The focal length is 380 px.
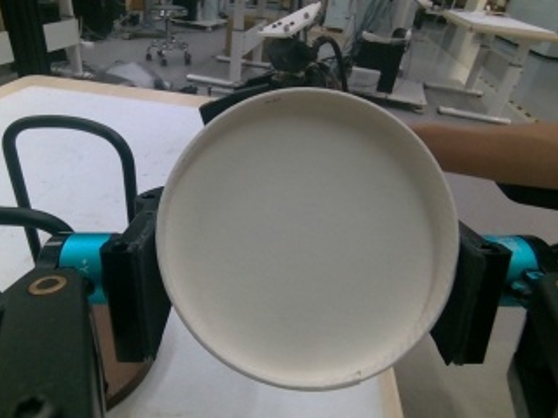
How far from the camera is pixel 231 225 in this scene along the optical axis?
0.073 meters

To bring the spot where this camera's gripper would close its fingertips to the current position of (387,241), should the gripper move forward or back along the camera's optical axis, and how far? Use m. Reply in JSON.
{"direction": "back", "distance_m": 0.039}

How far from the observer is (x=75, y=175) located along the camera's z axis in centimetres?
38.3

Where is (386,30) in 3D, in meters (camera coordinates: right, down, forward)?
(0.815, -1.368, 2.944)

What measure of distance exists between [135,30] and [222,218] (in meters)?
3.804

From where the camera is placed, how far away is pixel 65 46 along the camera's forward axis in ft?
6.785

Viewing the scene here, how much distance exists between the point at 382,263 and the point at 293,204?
2.1 cm

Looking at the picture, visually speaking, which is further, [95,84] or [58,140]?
[95,84]

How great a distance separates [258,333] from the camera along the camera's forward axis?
7.2 centimetres

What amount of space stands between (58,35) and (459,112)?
2.665m

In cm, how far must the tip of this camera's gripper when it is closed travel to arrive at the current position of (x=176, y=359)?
15.5

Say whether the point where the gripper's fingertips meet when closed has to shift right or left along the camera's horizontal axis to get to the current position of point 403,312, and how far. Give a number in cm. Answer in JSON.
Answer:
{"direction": "right", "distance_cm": 2.2}

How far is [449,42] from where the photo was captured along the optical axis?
364.3 cm

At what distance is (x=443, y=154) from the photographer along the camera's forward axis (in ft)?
1.376

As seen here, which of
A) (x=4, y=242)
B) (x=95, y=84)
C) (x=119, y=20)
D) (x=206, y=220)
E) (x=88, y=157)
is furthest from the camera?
(x=119, y=20)

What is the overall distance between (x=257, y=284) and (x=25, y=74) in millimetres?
1501

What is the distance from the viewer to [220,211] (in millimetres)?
73

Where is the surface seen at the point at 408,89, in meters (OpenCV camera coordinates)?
(0.989, -0.915, 2.964)

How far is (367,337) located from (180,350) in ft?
0.617

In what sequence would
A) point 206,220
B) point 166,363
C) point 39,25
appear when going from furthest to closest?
1. point 39,25
2. point 166,363
3. point 206,220

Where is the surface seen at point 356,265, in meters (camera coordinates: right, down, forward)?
(0.015, 0.011, 0.074)

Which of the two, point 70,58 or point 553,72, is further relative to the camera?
point 553,72

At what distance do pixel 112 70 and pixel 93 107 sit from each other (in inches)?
82.77

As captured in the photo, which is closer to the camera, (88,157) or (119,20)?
(88,157)

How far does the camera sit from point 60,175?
37.9 cm

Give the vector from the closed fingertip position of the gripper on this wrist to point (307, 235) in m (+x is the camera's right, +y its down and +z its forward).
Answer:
(0.004, -0.002, -0.040)

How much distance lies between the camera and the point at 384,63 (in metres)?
2.695
